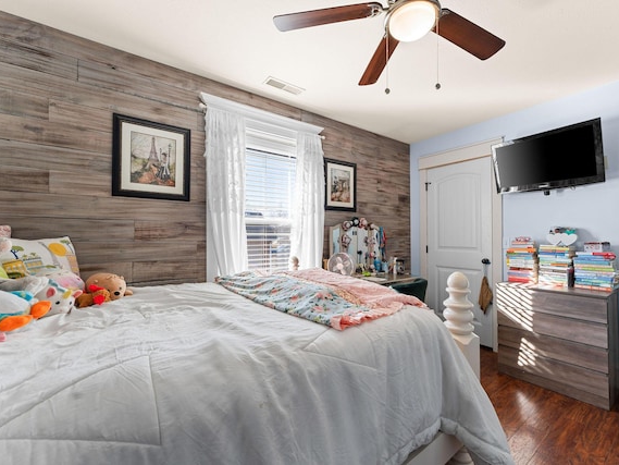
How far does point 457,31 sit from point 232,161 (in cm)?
179

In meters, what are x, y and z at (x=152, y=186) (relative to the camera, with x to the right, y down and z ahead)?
(-1.14, -0.33, 2.20)

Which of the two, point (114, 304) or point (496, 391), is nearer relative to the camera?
point (114, 304)

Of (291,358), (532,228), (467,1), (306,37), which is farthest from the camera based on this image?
(532,228)

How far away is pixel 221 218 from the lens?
2.41 metres

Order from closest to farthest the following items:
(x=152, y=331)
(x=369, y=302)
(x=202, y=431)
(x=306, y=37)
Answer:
(x=202, y=431), (x=152, y=331), (x=369, y=302), (x=306, y=37)

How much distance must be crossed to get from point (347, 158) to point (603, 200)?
2.37m

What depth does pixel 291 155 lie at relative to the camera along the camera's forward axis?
115 inches

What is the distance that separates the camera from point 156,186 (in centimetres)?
221

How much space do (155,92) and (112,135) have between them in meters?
0.46

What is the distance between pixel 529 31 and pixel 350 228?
6.96 feet

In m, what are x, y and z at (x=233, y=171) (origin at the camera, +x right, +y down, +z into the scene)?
(-0.63, -0.51, 2.48)

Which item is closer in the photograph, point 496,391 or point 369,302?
point 369,302

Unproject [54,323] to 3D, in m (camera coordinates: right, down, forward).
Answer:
(-0.97, 0.35, 1.16)

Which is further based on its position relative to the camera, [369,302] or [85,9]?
[85,9]

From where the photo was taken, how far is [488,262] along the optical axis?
123 inches

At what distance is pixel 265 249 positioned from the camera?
280 cm

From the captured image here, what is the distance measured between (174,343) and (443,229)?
3455 millimetres

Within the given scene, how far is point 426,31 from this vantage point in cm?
128

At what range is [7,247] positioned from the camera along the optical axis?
48.6 inches

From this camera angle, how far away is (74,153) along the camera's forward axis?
1.95 metres

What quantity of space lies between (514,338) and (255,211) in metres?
2.56

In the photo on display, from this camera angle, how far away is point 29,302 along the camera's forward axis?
118cm
